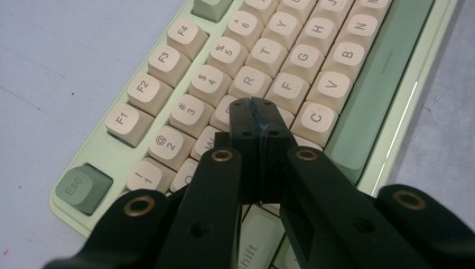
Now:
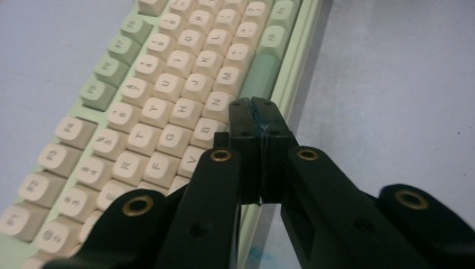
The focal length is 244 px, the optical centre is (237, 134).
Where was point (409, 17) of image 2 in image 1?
out of view
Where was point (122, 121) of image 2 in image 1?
[245, 32]
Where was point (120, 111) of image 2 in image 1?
[243, 21]
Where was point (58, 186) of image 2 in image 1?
[167, 93]
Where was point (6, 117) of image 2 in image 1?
[84, 26]
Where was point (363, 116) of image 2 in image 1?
out of view
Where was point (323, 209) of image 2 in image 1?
on the gripper
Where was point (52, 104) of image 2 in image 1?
[135, 18]
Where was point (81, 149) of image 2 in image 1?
[191, 58]
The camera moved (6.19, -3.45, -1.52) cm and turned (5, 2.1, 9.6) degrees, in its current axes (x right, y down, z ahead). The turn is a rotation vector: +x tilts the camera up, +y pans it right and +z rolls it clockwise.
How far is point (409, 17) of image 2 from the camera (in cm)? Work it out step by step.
In image 1: out of view, so can't triangulate
Depth by eye: about 17.8 cm
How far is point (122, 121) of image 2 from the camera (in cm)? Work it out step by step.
In image 1: (245, 32)
Lens distortion: small
Corrected for the turn = (245, 32) rotated by (-5, -2.1, -9.6) degrees = (221, 57)
Shift in x = 221 - 122 = 99 px
Pixels from centre = 221 - 237 = -16 px
Depth = (focal length * move right - pixels from centre * move ahead) / shift = (244 * 6.19 - (-16) * (-1.52)) / 99 = (1510.36 - 24.32) / 99 = 1486.04 / 99 = 15.0 cm
